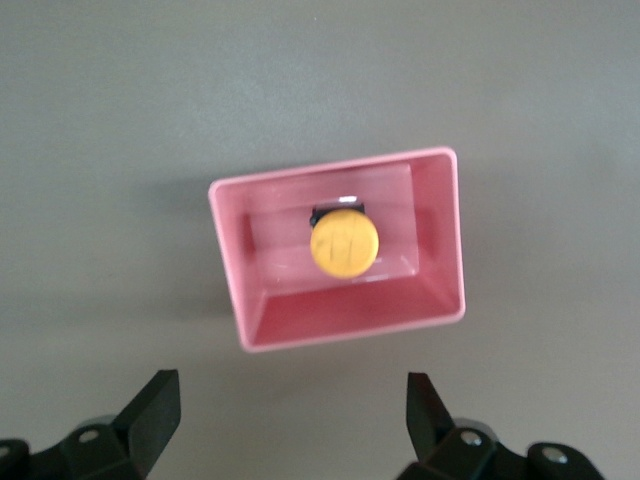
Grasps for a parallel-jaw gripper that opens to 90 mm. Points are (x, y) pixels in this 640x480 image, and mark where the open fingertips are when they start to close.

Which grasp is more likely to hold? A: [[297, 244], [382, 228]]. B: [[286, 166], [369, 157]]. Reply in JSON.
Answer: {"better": "A", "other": "misses"}

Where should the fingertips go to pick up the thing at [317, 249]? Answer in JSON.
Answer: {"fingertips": [[297, 255], [382, 213]]}

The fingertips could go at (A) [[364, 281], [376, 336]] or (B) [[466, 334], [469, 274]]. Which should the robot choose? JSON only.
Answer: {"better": "A", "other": "slips"}

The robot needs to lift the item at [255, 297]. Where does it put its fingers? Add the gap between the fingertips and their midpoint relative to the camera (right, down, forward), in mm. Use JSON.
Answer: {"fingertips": [[354, 282], [356, 342]], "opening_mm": 46, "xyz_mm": [24, 51, 276]}

